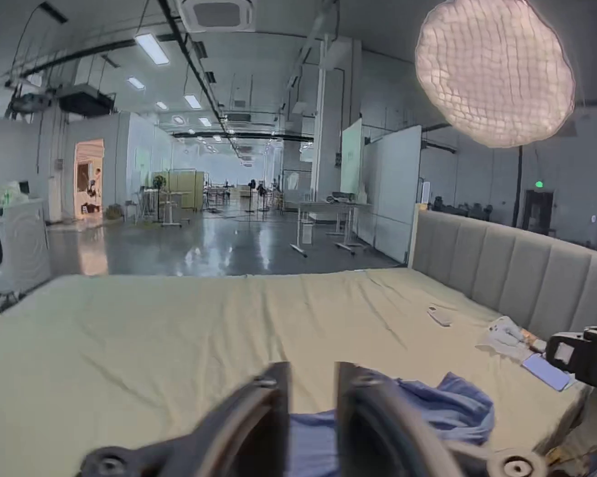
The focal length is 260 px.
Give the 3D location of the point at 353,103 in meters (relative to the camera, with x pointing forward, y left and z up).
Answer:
(6.139, -1.403, 3.574)

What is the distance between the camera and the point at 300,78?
22.156 ft

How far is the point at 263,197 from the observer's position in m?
7.333

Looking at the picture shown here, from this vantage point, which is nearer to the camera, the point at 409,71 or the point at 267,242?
the point at 267,242

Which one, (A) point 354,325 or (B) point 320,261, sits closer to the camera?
(A) point 354,325

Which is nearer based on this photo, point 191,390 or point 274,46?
point 191,390

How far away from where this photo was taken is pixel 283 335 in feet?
2.382

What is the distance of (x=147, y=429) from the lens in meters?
0.338

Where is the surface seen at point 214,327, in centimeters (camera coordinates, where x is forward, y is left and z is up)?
(74.4, 26.2, -27.0)

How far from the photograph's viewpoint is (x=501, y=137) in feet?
3.441

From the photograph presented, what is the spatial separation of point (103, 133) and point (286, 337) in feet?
25.730

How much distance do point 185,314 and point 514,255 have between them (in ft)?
4.035

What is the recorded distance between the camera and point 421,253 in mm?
1349

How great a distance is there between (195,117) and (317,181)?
4.423m

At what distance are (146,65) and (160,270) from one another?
629.0cm

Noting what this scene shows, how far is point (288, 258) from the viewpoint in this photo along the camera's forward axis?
3.424m

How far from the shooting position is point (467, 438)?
0.305m

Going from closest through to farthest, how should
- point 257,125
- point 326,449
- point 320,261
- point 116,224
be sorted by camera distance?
1. point 326,449
2. point 320,261
3. point 116,224
4. point 257,125

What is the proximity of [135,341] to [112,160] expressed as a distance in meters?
7.229

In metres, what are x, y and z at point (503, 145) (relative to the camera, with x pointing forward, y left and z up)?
(1.069, -1.110, 0.532)

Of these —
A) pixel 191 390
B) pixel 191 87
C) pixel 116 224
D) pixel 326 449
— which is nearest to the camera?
pixel 326 449

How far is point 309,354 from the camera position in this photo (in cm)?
64.0

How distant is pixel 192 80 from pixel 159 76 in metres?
1.012
